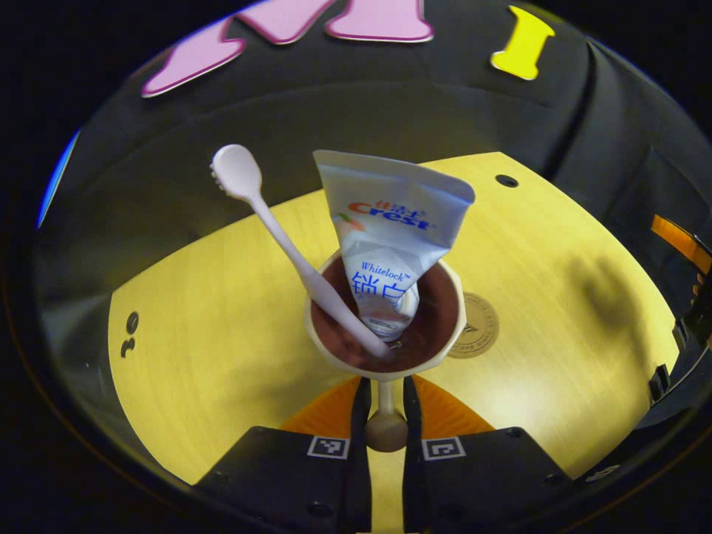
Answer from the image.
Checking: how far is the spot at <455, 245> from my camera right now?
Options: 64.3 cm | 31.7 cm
31.7 cm
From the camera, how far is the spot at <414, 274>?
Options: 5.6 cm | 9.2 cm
9.2 cm
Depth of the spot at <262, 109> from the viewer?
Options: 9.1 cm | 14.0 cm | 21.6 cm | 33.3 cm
21.6 cm
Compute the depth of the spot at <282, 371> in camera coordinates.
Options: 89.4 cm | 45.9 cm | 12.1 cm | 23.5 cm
23.5 cm
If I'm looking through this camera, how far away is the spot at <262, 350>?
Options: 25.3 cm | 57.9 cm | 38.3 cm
25.3 cm
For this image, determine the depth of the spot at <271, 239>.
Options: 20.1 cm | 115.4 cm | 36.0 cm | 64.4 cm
36.0 cm
